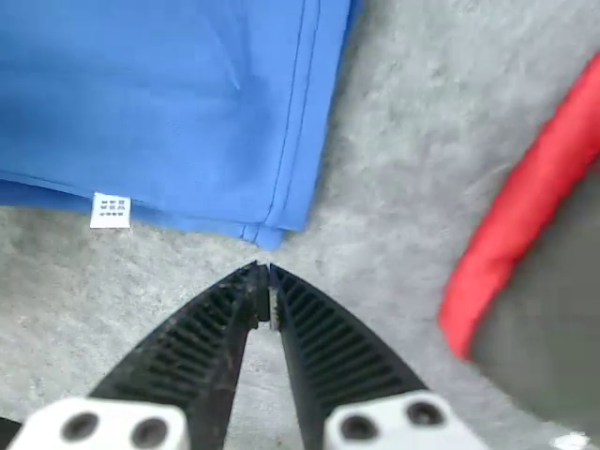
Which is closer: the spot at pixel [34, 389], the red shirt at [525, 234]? the red shirt at [525, 234]
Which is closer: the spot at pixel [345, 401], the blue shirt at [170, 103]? the spot at pixel [345, 401]
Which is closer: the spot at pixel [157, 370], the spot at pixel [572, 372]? the spot at pixel [157, 370]
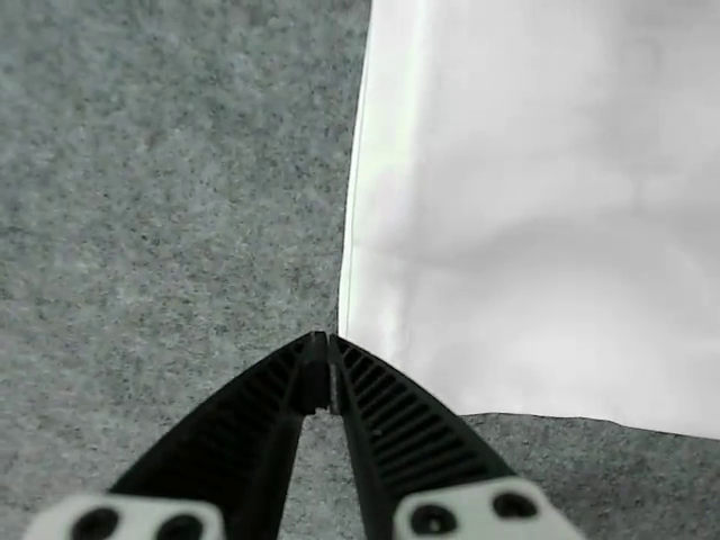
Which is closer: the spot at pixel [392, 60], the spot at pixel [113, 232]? the spot at pixel [392, 60]
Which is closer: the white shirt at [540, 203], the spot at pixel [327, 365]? the spot at pixel [327, 365]
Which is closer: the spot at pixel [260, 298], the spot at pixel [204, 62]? the spot at pixel [204, 62]
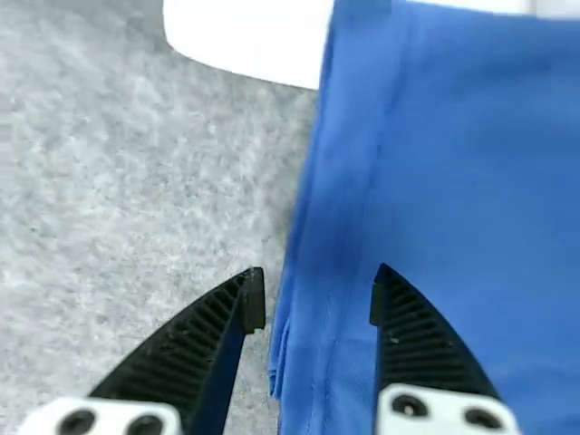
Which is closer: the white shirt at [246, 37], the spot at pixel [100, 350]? the white shirt at [246, 37]
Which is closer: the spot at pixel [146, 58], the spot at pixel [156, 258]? the spot at pixel [146, 58]
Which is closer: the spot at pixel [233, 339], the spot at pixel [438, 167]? the spot at pixel [233, 339]
